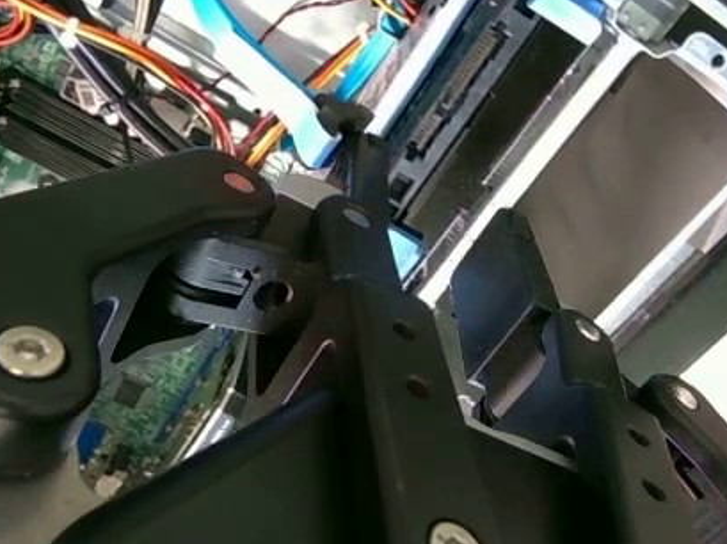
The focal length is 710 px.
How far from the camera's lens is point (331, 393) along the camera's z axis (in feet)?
0.280

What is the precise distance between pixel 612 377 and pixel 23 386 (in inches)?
3.27

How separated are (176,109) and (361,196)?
21.1 centimetres

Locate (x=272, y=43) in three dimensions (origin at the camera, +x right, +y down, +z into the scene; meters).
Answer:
(-0.041, -0.104, 0.317)

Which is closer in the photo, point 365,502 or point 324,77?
point 365,502

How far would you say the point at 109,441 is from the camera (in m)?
0.436

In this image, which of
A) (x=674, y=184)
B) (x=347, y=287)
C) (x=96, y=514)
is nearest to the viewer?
(x=96, y=514)

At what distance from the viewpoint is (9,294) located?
72 millimetres

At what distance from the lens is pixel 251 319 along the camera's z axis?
11.3cm

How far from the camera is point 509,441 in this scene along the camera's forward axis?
0.094m

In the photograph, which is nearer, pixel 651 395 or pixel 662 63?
pixel 651 395

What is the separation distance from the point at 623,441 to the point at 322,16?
261mm

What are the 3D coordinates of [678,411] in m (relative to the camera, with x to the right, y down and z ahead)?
(0.051, 0.022, 0.112)

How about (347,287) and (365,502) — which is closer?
(365,502)

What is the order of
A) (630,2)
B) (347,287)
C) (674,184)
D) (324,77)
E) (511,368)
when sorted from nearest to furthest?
1. (347,287)
2. (511,368)
3. (630,2)
4. (674,184)
5. (324,77)

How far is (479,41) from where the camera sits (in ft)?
0.546

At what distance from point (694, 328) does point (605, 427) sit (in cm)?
9.8

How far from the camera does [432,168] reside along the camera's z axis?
7.17 inches

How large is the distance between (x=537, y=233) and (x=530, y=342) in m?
0.186

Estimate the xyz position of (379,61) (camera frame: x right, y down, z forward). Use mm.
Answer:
(6, -72, 240)

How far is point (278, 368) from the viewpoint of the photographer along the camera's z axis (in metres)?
0.111

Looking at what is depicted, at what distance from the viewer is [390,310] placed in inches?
3.67
